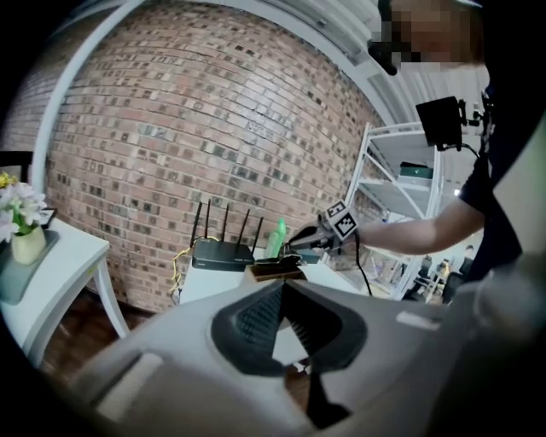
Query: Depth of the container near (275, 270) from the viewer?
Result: It's about 0.387 m away.
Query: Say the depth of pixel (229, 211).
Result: It's 0.642 m away.
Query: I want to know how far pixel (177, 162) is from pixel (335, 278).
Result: My estimate is 1.027 m.
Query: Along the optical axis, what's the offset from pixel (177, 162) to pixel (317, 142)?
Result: Pixel (317, 142) is 0.263 m farther back.
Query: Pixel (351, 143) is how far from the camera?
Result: 0.861 m, roughly.
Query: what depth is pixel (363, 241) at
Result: Somewhere near 0.315 m.
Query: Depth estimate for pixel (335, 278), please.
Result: The camera is 0.666 m from pixel (335, 278).
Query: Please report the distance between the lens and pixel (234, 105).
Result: Pixel (234, 105) sits about 0.507 m away.
